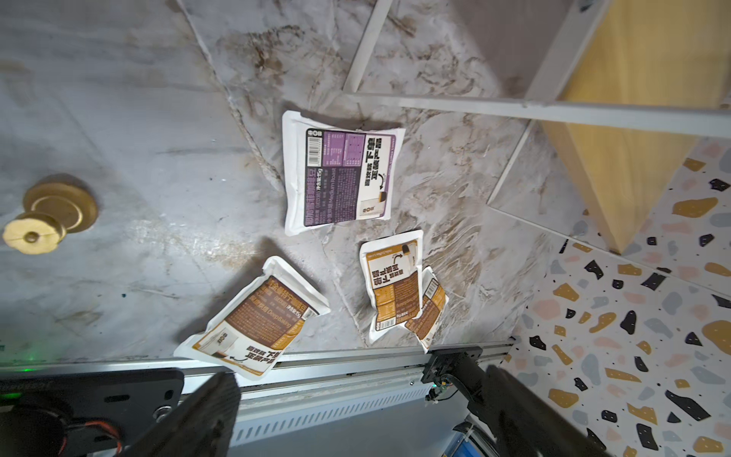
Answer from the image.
Q: What is the range offset of the spot at column 211, row 83 behind the spot at column 623, row 92?
[1] 25 millimeters
[2] 45 millimeters
A: 2
Q: What is the range offset of the spot at column 82, row 349 behind the spot at column 73, row 58?
[1] 244 millimeters
[2] 113 millimeters
[3] 53 millimeters
[4] 524 millimeters
A: 3
Q: What is the range offset of the spot at column 505, row 362 behind the spot at column 407, row 216?
[1] 653 millimeters
[2] 1473 millimeters
[3] 435 millimeters
[4] 981 millimeters
A: 3
Q: Give an estimate of the distance between the spot at column 585, row 439 and the spot at column 211, row 83.
[1] 419 millimeters
[2] 74 millimeters
[3] 235 millimeters
[4] 132 millimeters
A: 3
Q: Less than 44 millimeters between the lens and the spot at column 585, row 439?
[1] No
[2] Yes
A: 1
Q: distance from the spot at column 82, row 349 to the spot at column 73, row 58?
[1] 106 millimeters
[2] 183 millimeters
A: 2
